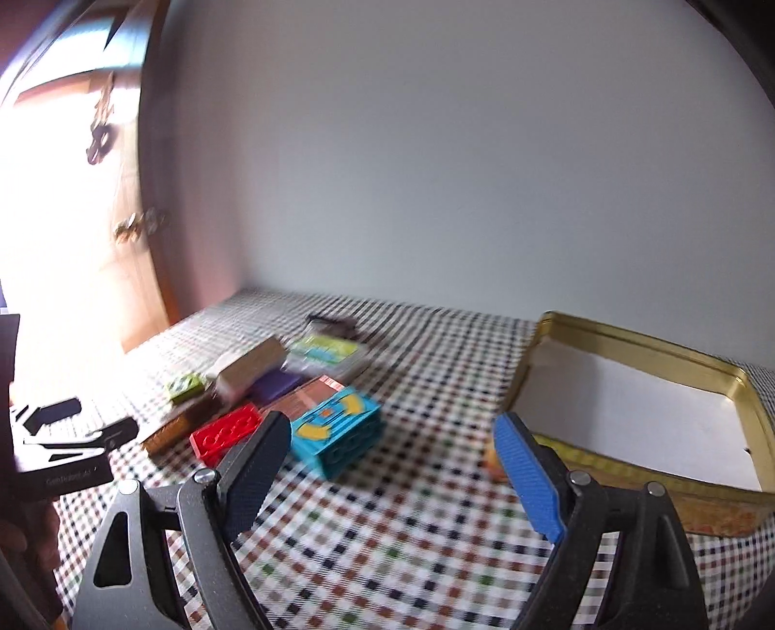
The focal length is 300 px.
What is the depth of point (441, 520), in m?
0.18
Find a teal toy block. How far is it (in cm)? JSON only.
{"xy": [345, 425], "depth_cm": 22.3}
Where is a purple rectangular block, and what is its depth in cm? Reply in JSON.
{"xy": [275, 384], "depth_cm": 29.3}
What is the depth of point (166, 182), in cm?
53.9
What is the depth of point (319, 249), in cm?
53.2
